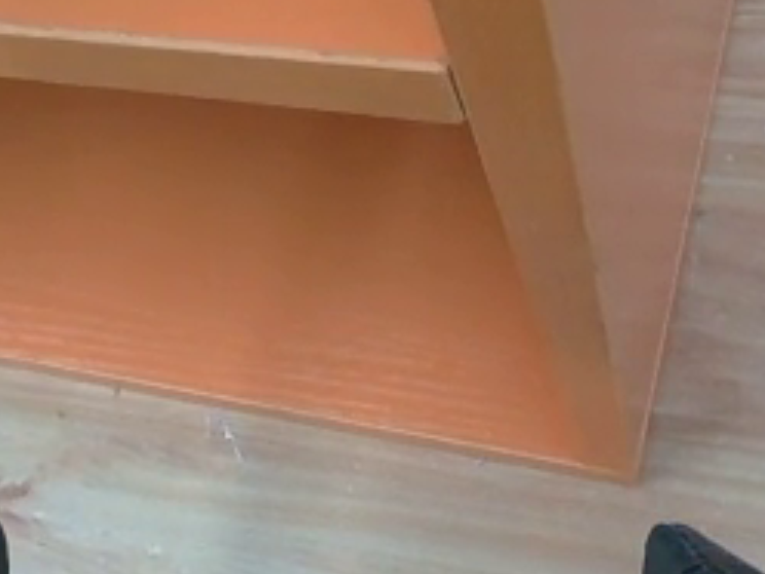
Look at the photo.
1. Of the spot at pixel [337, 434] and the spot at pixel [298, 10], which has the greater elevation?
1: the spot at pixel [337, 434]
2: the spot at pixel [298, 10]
2
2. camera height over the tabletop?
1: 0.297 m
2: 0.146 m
1
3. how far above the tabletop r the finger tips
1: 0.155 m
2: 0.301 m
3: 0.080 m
1
